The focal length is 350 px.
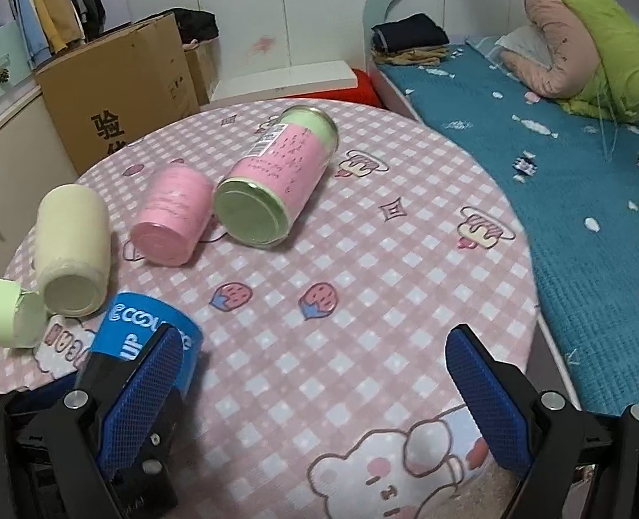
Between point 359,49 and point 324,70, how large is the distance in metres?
0.26

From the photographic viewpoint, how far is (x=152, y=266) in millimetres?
290

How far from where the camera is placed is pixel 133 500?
0.281ft

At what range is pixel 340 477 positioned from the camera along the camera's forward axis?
0.17 meters

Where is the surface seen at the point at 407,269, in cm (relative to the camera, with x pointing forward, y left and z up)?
(26.1, -6.6, -0.8)

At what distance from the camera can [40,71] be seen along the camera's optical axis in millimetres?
738

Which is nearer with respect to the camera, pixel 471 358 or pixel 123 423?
pixel 123 423

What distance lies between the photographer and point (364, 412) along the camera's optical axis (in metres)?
0.19

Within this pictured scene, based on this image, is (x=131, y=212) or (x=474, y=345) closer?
(x=474, y=345)

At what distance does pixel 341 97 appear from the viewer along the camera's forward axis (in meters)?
1.33

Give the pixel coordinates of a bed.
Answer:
(625, 204)

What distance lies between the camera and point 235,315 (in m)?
0.25

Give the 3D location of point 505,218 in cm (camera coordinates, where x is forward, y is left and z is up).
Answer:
(28.4, -16.7, 3.4)

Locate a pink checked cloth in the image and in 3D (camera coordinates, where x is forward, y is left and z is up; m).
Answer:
(369, 261), at (0.270, -0.038, -0.001)

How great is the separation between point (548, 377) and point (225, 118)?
2.228 ft

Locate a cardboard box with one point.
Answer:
[118,101]

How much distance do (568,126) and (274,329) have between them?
1232 millimetres

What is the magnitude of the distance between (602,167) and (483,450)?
1.02 metres

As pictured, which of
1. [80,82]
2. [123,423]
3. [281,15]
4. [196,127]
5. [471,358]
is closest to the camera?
[123,423]

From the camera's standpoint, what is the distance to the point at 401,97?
3.818ft
